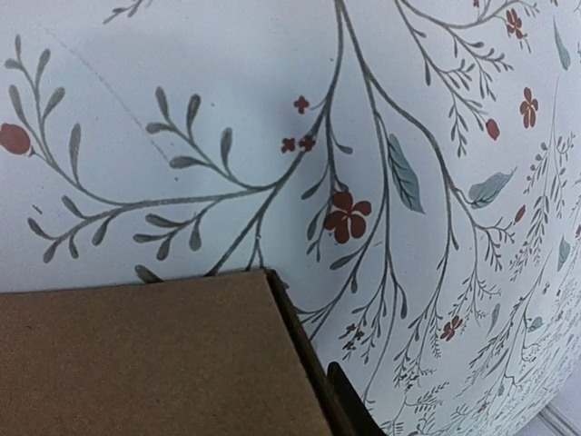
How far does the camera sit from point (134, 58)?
57 millimeters
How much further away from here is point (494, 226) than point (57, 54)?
62 millimeters
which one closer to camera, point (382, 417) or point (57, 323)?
point (57, 323)
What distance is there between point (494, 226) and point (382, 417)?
113 millimeters
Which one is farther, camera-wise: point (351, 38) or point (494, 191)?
point (494, 191)
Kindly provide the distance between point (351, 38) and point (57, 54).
72 millimeters
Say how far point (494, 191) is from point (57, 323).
151 millimeters
